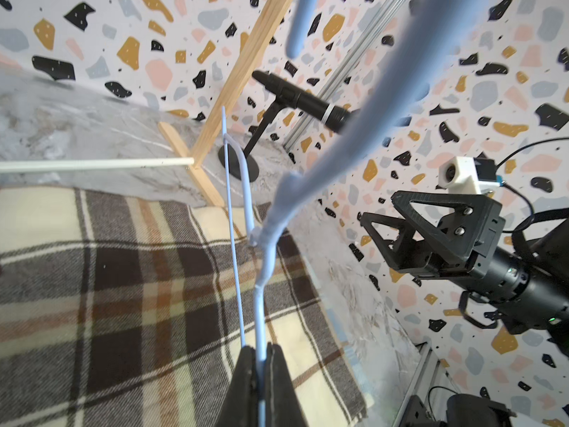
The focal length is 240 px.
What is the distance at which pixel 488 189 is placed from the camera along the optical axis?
0.30 meters

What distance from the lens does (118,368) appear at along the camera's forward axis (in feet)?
0.64

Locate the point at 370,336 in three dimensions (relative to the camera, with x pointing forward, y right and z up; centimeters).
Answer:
(53.0, 18.2, -25.0)

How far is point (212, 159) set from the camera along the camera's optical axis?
527 millimetres

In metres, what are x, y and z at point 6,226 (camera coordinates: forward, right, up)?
(0.191, -0.250, -0.011)

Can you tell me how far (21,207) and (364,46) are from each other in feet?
2.72

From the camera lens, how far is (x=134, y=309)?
22.9cm

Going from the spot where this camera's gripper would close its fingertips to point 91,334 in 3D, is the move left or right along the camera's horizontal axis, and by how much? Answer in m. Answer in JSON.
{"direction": "left", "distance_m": 0.164}

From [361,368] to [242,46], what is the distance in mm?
664

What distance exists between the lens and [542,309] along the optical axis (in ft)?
0.89

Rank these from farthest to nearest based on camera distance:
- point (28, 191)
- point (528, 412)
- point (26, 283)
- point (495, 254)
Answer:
point (528, 412) → point (495, 254) → point (28, 191) → point (26, 283)

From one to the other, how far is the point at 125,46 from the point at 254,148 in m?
0.36

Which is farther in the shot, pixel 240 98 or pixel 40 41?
pixel 240 98

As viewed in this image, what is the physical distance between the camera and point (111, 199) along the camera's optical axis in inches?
10.97

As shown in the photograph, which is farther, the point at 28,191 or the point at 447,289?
the point at 447,289

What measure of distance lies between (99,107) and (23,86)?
0.10 meters

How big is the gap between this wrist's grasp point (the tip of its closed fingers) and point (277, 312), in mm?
280

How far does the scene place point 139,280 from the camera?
247mm

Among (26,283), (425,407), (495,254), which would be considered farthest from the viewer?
(425,407)

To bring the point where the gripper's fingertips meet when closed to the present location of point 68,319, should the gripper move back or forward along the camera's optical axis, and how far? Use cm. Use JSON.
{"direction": "forward", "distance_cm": 9.4}

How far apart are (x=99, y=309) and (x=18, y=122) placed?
11.27 inches

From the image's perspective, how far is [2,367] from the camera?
150 mm

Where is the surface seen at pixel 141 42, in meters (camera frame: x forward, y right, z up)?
(0.429, -0.268, 0.296)

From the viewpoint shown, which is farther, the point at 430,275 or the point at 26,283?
the point at 430,275

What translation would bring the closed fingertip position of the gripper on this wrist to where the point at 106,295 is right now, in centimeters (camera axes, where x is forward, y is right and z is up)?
(12.4, -16.6, -2.2)

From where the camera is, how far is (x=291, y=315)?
1.233 ft

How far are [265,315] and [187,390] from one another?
0.14 meters
